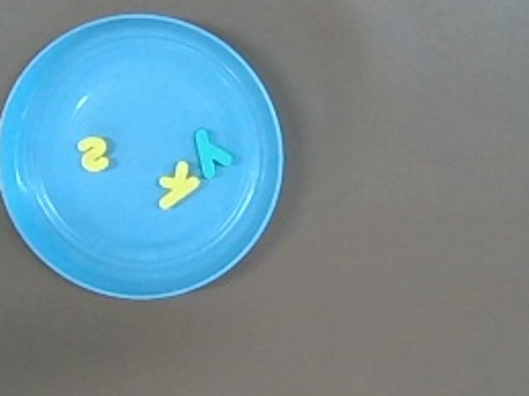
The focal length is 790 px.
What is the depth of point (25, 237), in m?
0.55
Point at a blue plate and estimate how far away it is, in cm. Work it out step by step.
Pixel: (131, 82)
Edges: (139, 15), (139, 299)
Size in pixels = 299 - 15 = 284 px
Physical size ≈ 19.7 cm
Distance = focal length * physical size / size in pixels = 790 * 19.7 / 284 = 54.8 cm
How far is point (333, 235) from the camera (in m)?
0.57
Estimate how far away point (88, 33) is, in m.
0.54
